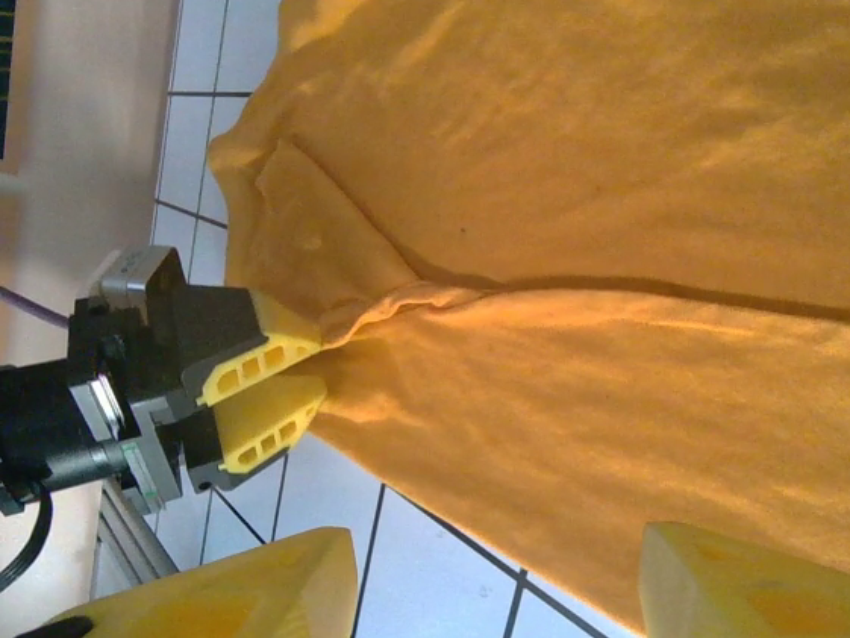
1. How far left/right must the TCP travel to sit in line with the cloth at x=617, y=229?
Estimate: 4.7 cm to the right.
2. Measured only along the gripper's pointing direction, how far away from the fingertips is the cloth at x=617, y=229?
The cloth at x=617, y=229 is 14.9 cm ahead.
